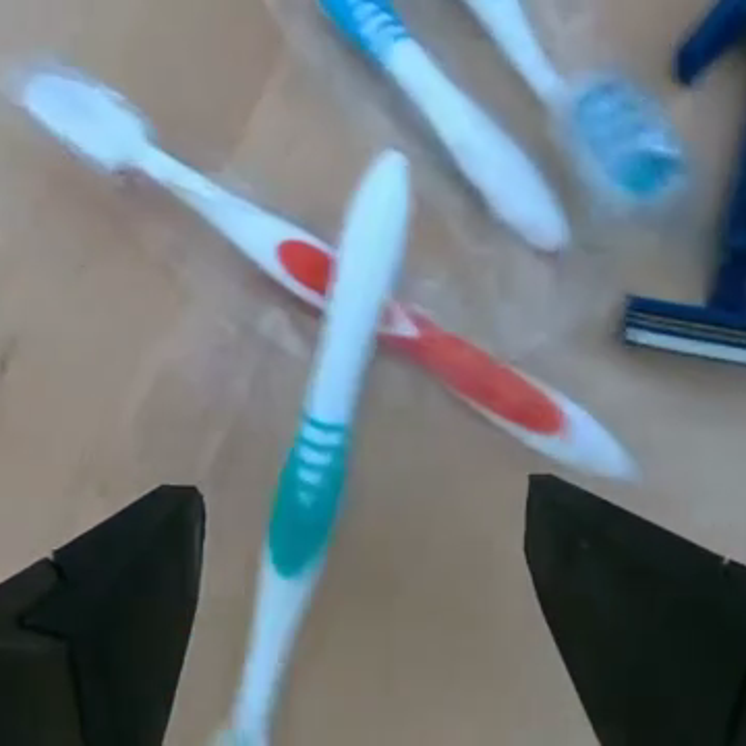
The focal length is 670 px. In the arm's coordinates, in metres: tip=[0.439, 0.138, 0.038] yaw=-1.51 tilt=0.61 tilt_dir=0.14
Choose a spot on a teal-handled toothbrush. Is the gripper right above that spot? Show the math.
Teal-handled toothbrush: pixel (320, 423)
Spot straight below the gripper: (356, 512)
Error right in the image ≈ -0.008 m
Error up in the image ≈ 0.017 m
Image right, in the arm's axes = (cos(yaw), sin(yaw)) = (cos(-1.51), sin(-1.51)) = (0.061, -0.998)
Image up, in the arm's axes = (-sin(yaw), cos(yaw)) = (0.998, 0.061)
Move = error right × image right + error up × image up = -0.008 × (0.061, -0.998) + 0.017 × (0.998, 0.061) = (0.016, 0.009) m
Goal = tip + move = (0.439, 0.138) + (0.016, 0.009) = (0.455, 0.147) m
Distance to move = √(0.016² + 0.009²) = 0.018 m
Lined up (within 0.02 m)? 0.018 < 0.02, so yes
